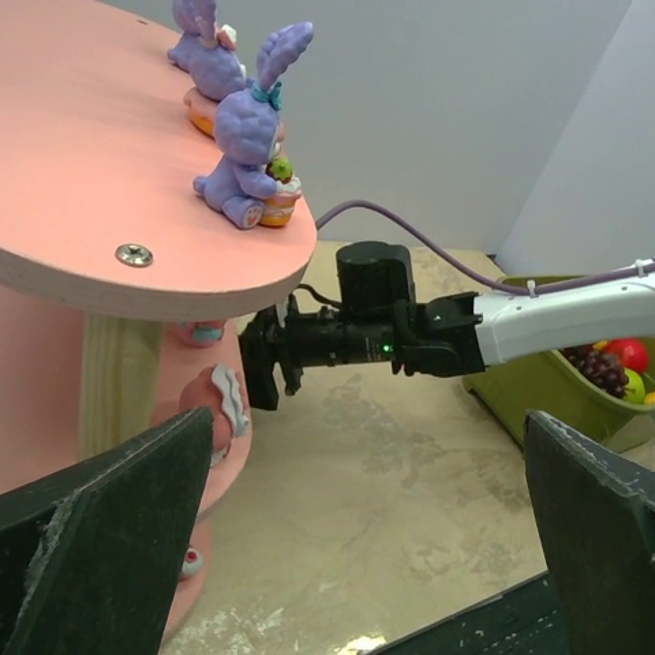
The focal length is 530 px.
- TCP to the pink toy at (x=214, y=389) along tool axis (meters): 0.100
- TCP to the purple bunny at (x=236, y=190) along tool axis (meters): 0.135
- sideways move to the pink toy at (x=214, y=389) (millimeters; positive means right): -95
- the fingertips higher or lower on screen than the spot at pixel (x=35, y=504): higher
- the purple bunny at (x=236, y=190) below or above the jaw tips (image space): above
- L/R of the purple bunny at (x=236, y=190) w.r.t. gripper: left
